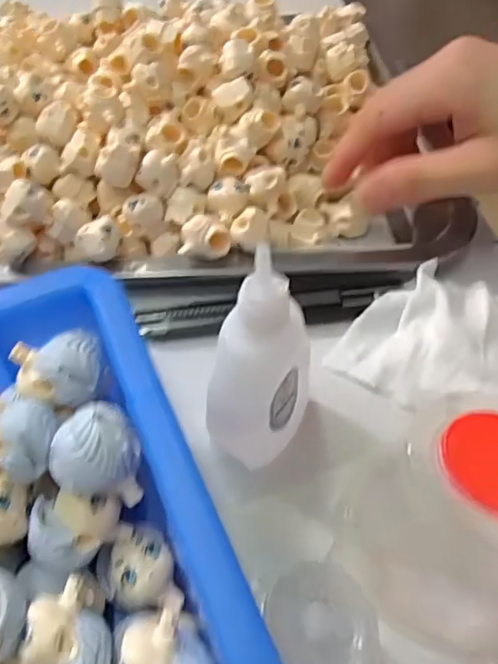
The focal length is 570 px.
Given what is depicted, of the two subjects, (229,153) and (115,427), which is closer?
(115,427)

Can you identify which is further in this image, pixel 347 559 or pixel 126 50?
pixel 126 50

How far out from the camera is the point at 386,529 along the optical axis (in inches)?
8.14

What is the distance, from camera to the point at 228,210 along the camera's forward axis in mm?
268

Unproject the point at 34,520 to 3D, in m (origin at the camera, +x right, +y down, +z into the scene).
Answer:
(-0.063, 0.054, 0.166)

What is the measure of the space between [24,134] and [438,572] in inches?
10.23

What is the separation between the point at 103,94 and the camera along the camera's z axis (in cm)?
26.6

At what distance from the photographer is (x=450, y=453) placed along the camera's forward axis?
6.23 inches

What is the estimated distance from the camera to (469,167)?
9.59 inches

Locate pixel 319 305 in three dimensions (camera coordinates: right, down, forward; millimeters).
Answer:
(30, -14, 265)

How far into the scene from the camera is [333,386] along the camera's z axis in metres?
0.250

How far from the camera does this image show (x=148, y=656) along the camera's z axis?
0.149 metres

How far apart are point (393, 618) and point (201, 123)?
22.9 cm

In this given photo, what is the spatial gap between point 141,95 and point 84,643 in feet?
0.780

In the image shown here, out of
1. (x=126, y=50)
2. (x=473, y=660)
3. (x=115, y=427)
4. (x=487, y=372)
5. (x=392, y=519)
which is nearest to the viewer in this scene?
(x=115, y=427)

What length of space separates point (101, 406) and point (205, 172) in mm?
142

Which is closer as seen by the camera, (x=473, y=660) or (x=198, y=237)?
(x=473, y=660)

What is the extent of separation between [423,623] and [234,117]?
22.8 centimetres

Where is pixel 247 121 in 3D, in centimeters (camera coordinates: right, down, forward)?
(-0.1, -10.8, 27.9)

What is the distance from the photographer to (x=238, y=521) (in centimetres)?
20.5

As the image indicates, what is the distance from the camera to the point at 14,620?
156 mm

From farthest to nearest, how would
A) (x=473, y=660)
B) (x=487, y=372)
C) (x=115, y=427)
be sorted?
(x=487, y=372) > (x=473, y=660) > (x=115, y=427)
